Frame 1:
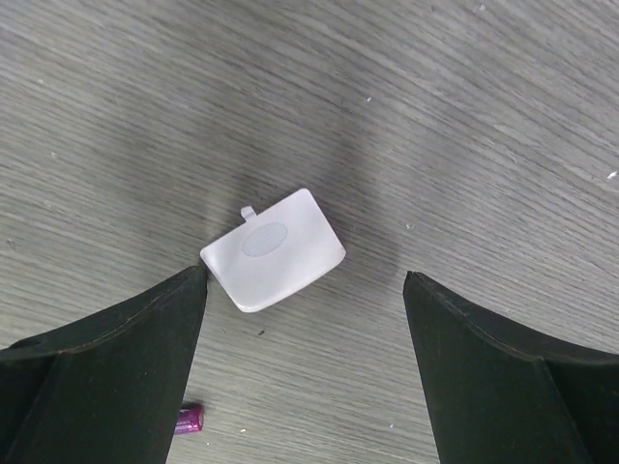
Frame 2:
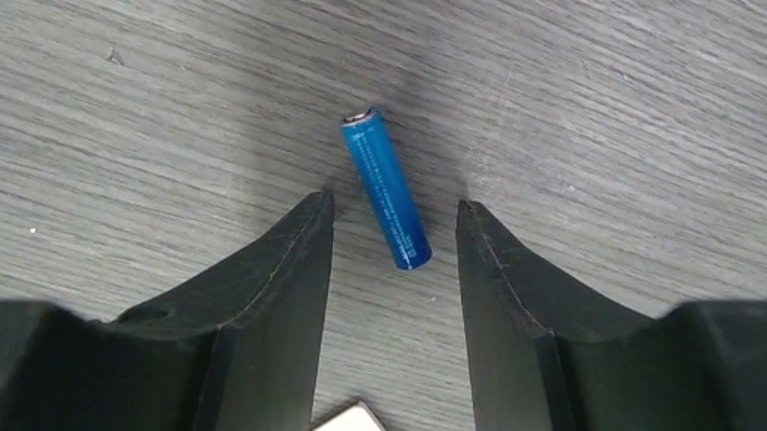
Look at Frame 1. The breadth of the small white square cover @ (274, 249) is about 5 cm.
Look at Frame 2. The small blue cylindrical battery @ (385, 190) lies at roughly 14 cm from the camera.
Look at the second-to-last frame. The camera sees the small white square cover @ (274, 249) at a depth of 15 cm.
